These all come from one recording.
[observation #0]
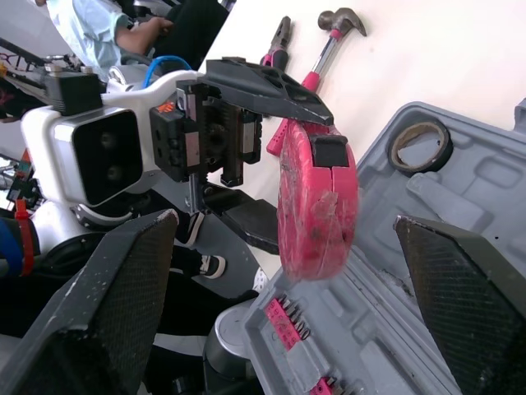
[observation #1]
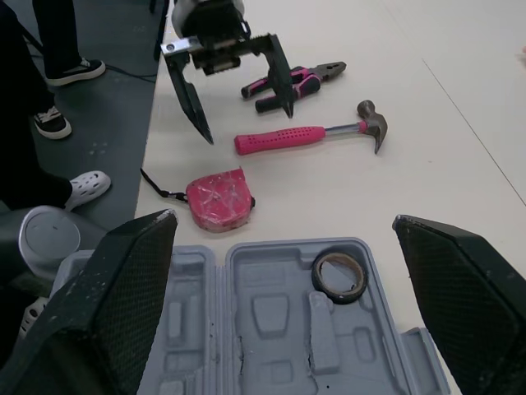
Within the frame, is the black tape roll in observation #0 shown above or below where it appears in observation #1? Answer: Above
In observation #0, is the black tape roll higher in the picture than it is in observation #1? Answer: Yes
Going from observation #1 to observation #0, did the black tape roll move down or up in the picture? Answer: Up
